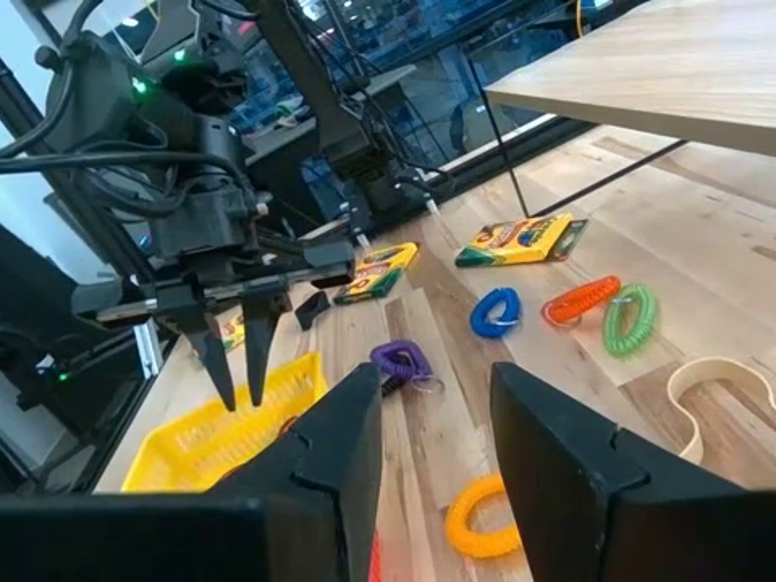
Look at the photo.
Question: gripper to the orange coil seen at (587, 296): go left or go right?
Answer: Right.

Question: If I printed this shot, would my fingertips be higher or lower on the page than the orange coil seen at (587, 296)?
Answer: Lower.

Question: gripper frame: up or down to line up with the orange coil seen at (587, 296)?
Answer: Down.

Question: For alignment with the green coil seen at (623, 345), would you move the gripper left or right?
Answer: Right.

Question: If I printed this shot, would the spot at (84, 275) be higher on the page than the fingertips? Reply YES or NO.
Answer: YES.

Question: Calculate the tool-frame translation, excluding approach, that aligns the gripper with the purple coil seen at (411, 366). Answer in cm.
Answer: Left by 0.3 centimeters / down by 14.2 centimeters.

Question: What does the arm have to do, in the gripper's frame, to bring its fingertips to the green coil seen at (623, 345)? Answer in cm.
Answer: Right by 12.9 centimeters / down by 9.0 centimeters / forward by 20.0 centimeters.

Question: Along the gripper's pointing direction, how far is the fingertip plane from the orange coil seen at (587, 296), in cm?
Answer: 25.9 centimeters.

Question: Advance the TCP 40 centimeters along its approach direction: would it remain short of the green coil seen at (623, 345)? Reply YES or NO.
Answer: NO.

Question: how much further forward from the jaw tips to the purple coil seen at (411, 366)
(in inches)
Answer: 10.6 inches.

